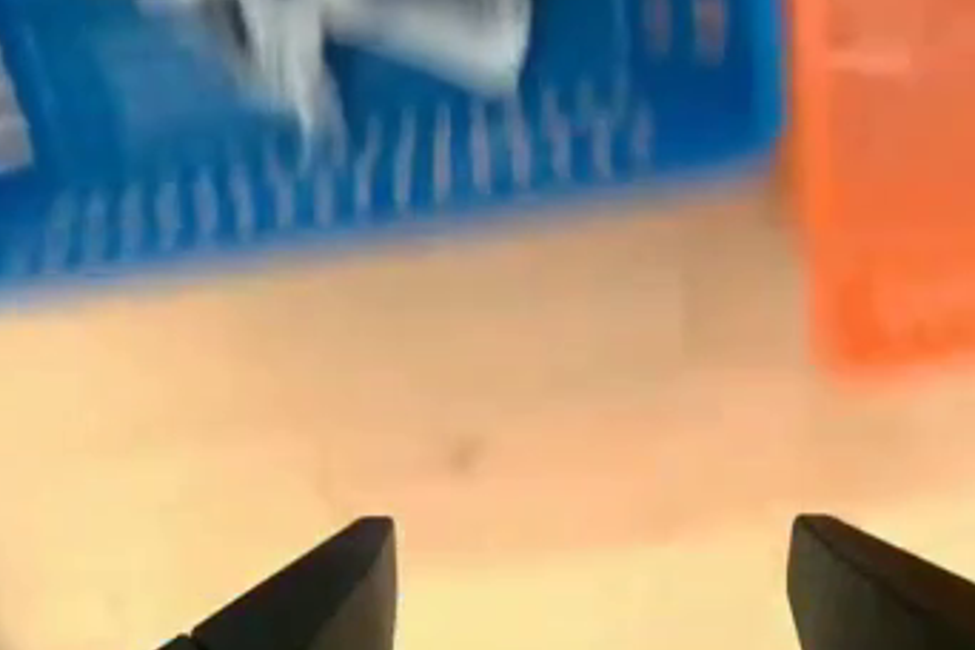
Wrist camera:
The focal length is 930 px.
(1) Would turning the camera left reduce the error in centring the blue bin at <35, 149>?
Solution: yes
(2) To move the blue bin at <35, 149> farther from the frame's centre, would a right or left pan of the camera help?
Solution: right
